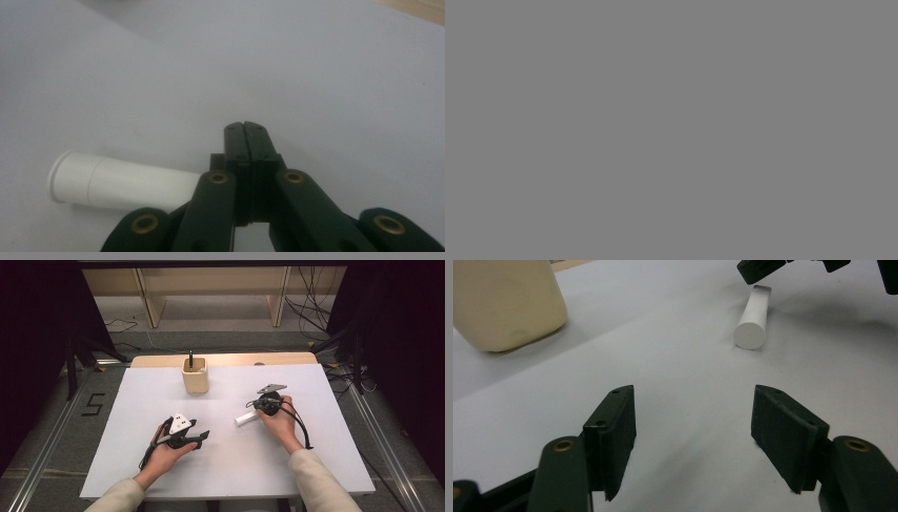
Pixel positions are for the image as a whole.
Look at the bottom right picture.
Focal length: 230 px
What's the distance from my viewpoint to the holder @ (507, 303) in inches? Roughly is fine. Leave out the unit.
7
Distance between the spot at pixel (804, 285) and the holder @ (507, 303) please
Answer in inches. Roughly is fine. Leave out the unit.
13
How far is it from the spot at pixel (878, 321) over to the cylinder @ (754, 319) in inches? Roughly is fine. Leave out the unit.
6
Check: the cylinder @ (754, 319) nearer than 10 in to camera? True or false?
true
